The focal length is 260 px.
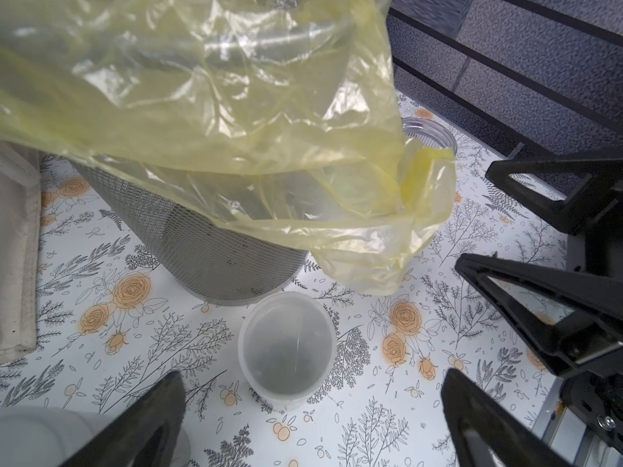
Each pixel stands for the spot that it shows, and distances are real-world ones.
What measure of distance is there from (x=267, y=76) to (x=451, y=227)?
0.395 m

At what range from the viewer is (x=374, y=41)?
0.351 ft

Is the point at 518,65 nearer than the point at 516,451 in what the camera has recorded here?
No

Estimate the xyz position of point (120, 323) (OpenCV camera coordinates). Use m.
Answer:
(-0.207, 0.092, 0.284)

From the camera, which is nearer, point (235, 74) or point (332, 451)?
point (235, 74)

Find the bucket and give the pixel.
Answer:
[223, 259]

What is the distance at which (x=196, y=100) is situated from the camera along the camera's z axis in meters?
0.084

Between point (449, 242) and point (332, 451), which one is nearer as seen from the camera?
point (332, 451)

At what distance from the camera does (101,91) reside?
7.7 centimetres

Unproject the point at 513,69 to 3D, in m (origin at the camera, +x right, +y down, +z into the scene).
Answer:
(0.393, -0.301, 0.513)

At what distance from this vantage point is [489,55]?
53.2 centimetres

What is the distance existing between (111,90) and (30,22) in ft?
0.069

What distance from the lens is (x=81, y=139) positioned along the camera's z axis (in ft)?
0.289

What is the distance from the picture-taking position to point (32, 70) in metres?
0.074

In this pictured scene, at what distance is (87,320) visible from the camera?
283 millimetres

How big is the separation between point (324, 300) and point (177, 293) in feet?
0.571

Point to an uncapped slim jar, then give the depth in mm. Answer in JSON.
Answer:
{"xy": [287, 347], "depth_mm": 173}

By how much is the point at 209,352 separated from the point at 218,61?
0.271m

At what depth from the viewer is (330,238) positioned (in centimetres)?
11.5
